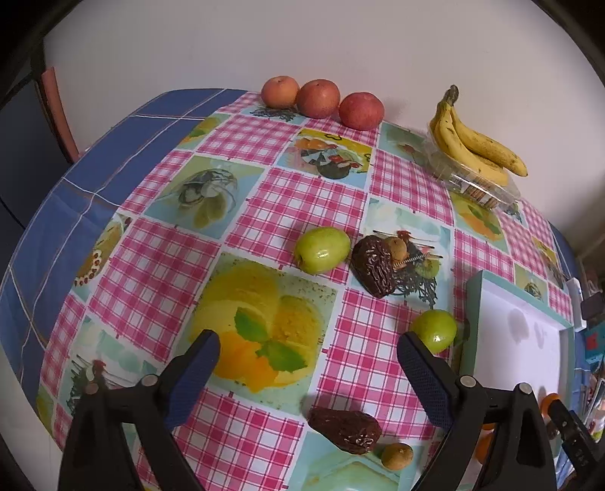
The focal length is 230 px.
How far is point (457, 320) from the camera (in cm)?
20.6
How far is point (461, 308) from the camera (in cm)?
21.3
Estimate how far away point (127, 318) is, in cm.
16.9
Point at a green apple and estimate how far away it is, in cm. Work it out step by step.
Location: (322, 247)
Opposite edges: (296, 261), (347, 236)
Apparent span = sqrt((347 - 296)^2 + (261 - 236)^2) = 57 px
Actual span ≈ 4.9 cm
Depth = focal length * actual span / apparent span = 230 * 4.9 / 57 = 19.8 cm
